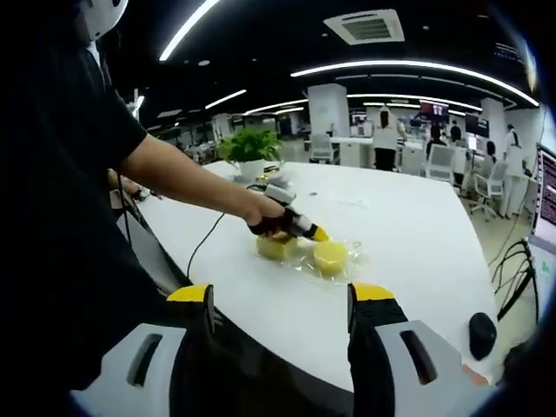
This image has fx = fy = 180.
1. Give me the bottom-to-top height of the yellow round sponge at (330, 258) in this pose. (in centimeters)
4.3
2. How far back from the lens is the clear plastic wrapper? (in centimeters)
34.2
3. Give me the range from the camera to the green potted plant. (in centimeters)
95.7
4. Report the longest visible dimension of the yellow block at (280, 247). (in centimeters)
9.6
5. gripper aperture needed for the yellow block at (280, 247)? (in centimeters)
6.2
